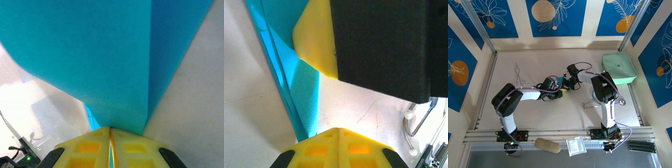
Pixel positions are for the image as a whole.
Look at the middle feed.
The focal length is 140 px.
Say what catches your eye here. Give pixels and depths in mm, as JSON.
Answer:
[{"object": "paper", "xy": [302, 87], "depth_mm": 90}]

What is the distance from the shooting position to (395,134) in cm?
21.3

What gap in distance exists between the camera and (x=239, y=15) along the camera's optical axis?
62mm

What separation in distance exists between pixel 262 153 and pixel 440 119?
589mm

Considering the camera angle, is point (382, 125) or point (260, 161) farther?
point (382, 125)

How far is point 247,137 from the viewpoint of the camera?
2.83 inches

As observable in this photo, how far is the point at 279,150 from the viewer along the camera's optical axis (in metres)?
0.085

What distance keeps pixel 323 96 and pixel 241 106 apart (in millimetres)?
52

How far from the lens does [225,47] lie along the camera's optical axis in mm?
61

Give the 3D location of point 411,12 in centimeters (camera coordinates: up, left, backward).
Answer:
(1.8, -1.9, -3.5)

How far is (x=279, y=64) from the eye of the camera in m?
0.078

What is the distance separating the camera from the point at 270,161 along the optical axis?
0.083 metres

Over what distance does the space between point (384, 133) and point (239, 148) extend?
0.166m

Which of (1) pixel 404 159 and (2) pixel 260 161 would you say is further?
(1) pixel 404 159

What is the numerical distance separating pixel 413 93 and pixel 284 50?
68mm

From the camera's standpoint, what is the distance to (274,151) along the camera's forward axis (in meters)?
0.083

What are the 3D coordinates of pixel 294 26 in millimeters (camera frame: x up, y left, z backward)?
(31, 22, -73)

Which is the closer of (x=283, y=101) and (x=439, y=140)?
(x=283, y=101)
